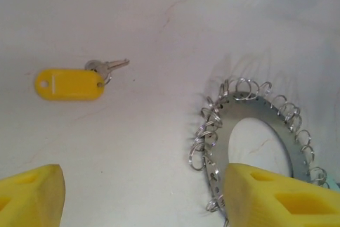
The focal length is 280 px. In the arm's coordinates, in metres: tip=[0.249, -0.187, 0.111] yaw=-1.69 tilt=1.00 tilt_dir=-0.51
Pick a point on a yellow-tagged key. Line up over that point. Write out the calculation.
Yellow-tagged key: at (69, 85)
Spot straight below the gripper: (64, 191)
Gap right in the image ≈ -0.006 m
Gap up in the image ≈ 0.068 m
Image right, in the arm's axes = (cos(yaw), sin(yaw)) = (cos(-1.69), sin(-1.69)) = (-0.119, -0.993)
Image up, in the arm's axes = (-sin(yaw), cos(yaw)) = (0.993, -0.119)
Move = gap right × image right + gap up × image up = -0.006 × (-0.119, -0.993) + 0.068 × (0.993, -0.119) = (0.068, -0.002) m
Goal = tip + move = (0.249, -0.187) + (0.068, -0.002) = (0.317, -0.189) m
Distance to move = √(0.068² + (-0.002)²) = 0.068 m
Already lined up (within 0.02 m)? 0.068 ≥ 0.02, so no
